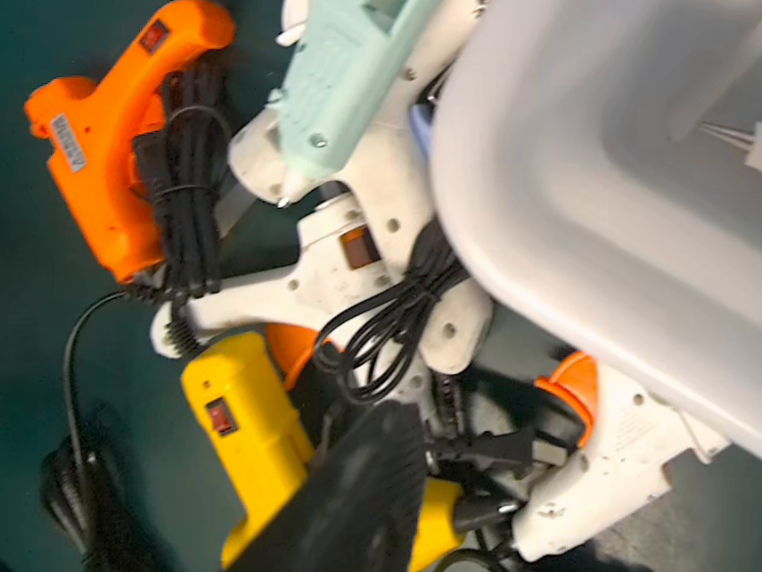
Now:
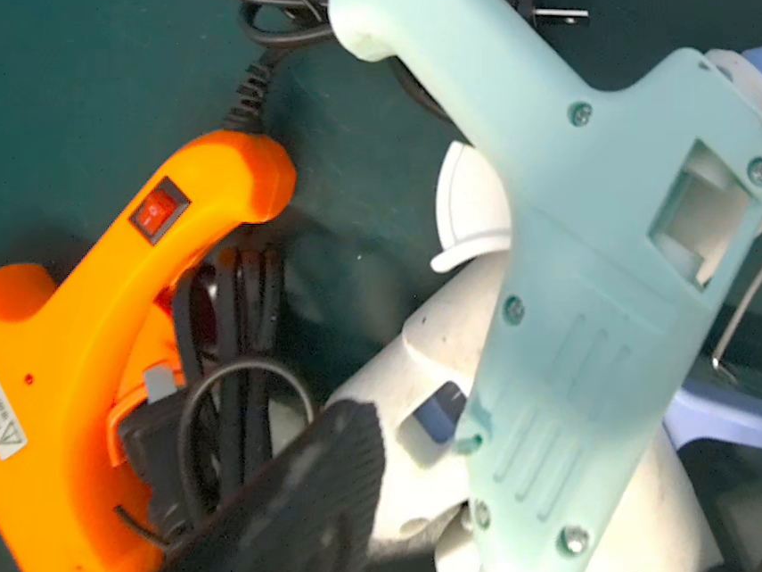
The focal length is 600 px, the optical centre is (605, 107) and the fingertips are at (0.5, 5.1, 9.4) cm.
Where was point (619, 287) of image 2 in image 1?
[346, 31]
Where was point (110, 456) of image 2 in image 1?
[129, 169]
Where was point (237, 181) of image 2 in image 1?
[197, 22]
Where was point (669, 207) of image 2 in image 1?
out of view
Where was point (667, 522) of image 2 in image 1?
[413, 191]
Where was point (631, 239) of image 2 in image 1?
[352, 9]
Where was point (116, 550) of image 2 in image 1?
[131, 217]
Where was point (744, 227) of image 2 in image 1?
[409, 3]
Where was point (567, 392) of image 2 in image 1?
[320, 77]
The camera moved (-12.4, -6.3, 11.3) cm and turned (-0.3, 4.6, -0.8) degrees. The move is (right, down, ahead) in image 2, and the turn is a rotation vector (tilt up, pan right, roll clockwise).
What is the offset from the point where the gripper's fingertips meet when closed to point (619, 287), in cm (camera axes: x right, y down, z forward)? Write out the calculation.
Match in image 1: (346, 31)
Lens distortion: small
Without the rotation = (346, 31) rotated by (0.3, -4.6, 0.8) degrees = (288, 21)
Shift in x = 288 − 619 = -331 px
Pixels from centre = 288 − 605 = -317 px
Depth = (focal length × move right − pixels from centre × move ahead) / shift = (600 × (-12.4) − (-317) × 11.3) / (-331) = (-7440 − (-3582.1)) / (-331) = -3857.9 / (-331) = 11.7 cm
Right of the camera ≈ 0.3 cm
Down from the camera ≈ 3.3 cm
Offset = (right, down, depth) − fingertips = (0.3, 3.3, 11.7) − (0.5, 5.1, 9.4) = (-0.2, -1.8, 2.3) cm
Between the fingers? no
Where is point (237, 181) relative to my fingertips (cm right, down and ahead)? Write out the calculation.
Match in image 1: (197, 22)
Lens distortion: small, but non-square pixels can throw off triangulation
Depth by eye ≈ 16.1 cm
Right of the camera = (x − centre x) × depth / focal length = (237 − 605) × 16.1 / 600 = -9.9 cm
Down from the camera = (y − centre y) × depth / focal length = (181 − 107) × 16.1 / 600 = 2.0 cm
Offset = (right, down, depth) − fingertips = (-9.9, 2.0, 16.1) − (0.5, 5.1, 9.4) = (-10.4, -3.1, 6.7) cm
Between the fingers? no
